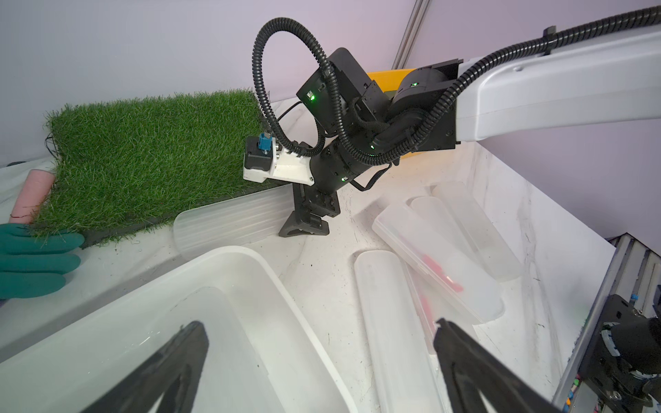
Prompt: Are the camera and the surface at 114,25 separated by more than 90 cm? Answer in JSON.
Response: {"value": false}

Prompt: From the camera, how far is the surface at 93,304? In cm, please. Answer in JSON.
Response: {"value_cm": 28.6}

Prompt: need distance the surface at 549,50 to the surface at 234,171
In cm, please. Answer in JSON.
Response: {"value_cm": 41.2}

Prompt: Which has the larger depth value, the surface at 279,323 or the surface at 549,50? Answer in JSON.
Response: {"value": "surface at 279,323"}

